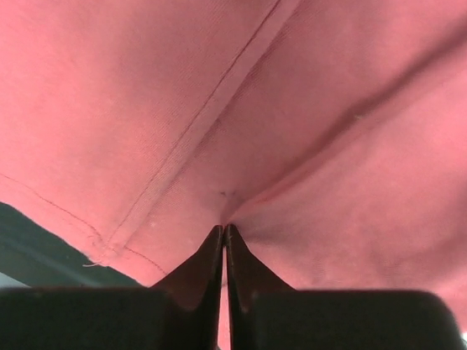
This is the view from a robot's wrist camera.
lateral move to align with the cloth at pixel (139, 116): 3 cm to the left.
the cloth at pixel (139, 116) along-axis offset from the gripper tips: 2 cm.
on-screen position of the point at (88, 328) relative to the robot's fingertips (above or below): Below.
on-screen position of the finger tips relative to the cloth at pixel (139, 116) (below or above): Below.
